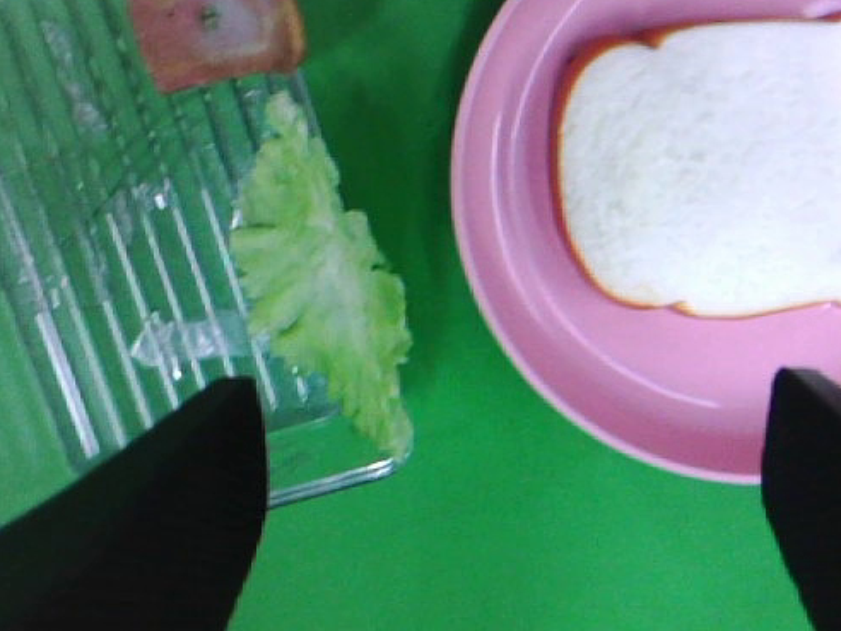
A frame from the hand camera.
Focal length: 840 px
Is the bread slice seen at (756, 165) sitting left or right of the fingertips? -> Right
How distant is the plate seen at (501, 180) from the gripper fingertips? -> 0.174 m
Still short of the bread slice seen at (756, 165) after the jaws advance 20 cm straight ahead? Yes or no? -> No
